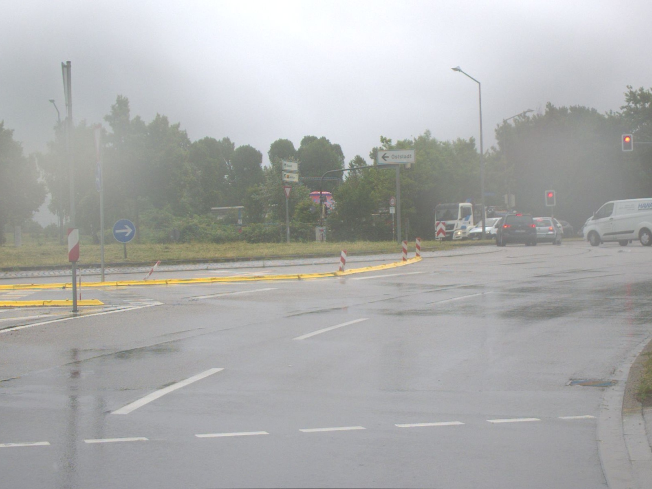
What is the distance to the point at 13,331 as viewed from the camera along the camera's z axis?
17.5 m

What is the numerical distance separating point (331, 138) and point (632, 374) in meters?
33.1

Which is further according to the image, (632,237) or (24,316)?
(632,237)

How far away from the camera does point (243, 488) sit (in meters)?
7.67

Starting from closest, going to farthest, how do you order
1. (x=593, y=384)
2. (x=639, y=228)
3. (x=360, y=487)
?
1. (x=360, y=487)
2. (x=593, y=384)
3. (x=639, y=228)

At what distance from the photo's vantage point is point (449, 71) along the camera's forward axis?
149ft

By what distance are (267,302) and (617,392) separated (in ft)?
36.6

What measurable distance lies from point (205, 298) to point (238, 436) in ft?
45.3

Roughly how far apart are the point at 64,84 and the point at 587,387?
434 inches

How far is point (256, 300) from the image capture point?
23.3 meters

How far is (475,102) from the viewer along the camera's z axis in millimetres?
45252

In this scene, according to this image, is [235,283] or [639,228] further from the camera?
[639,228]

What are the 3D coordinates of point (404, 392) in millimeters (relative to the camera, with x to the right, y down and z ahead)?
(2554, 4813, 45701)

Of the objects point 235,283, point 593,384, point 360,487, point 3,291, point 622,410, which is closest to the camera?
point 360,487

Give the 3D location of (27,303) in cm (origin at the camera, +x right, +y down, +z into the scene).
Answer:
(-469, 92, 2189)

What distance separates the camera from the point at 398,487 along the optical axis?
7.88 metres

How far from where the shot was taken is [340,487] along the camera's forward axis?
25.7ft

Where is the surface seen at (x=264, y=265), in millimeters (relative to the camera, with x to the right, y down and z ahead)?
(-1503, 495, 33896)

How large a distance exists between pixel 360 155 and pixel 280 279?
17.8m

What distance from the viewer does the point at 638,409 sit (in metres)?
10.9

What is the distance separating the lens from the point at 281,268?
32.4 metres

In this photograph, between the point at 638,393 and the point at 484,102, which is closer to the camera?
the point at 638,393

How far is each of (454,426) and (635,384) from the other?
10.2 feet
